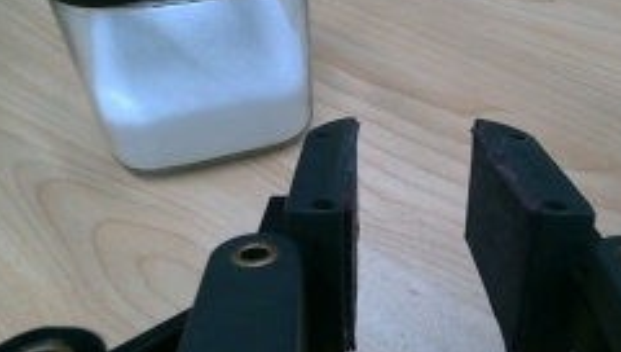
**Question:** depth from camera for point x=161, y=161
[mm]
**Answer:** 191mm.

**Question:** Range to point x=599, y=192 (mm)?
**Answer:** 182mm.

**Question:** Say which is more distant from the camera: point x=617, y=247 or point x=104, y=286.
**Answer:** Point x=104, y=286.

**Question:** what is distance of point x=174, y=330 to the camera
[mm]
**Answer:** 73mm.

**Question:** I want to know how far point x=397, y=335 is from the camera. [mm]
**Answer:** 152mm.

